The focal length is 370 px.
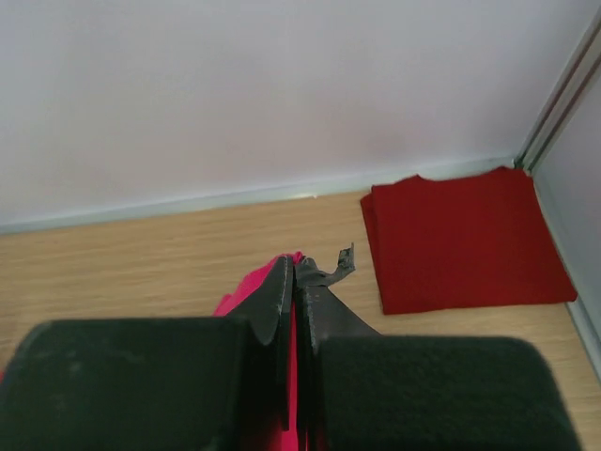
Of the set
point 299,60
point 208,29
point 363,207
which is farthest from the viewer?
point 363,207

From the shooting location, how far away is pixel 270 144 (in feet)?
1.92

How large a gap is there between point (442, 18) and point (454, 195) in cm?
26.8

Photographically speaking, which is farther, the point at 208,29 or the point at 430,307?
the point at 430,307

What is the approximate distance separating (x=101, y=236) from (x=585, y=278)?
787mm

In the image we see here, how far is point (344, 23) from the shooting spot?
42.3 centimetres

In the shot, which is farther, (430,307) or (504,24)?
(430,307)

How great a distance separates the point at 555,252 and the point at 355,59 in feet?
1.29

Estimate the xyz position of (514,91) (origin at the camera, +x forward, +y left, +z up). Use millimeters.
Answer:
(521, -304, 191)

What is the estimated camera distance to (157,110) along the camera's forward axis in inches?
20.21

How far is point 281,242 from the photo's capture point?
616 mm

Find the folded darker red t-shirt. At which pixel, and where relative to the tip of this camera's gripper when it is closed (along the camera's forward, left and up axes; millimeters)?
(465,239), offset (403, -249, -3)

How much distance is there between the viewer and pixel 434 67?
47.9 cm

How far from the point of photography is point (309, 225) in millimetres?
625

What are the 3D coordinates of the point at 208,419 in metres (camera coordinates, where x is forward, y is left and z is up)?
(0.030, 0.008, -0.016)

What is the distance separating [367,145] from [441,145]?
0.415 ft

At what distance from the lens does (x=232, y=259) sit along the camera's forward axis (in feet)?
2.01

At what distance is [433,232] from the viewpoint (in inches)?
22.21
